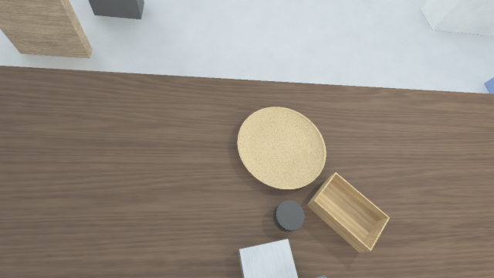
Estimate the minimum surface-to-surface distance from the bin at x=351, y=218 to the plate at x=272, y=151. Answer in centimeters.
1.7
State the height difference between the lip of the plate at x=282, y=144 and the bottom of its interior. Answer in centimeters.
1.1
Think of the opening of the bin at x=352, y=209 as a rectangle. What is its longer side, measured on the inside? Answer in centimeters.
10.7
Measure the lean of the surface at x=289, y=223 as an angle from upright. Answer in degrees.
90
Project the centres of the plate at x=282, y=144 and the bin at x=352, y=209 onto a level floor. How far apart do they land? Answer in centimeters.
15.8
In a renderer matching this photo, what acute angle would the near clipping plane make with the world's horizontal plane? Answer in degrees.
29
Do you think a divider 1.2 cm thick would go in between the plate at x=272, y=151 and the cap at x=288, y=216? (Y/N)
Y
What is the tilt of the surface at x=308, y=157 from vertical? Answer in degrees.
87
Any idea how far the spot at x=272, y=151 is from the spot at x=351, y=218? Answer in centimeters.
18.0
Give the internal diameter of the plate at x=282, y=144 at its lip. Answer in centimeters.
16.3
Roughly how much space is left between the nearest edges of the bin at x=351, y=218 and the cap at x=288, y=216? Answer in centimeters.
1.9
